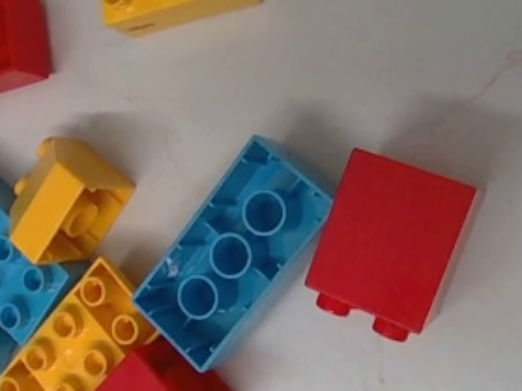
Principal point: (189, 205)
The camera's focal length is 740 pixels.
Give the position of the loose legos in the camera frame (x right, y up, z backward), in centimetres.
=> (-4.0, -3.1, -23.9)
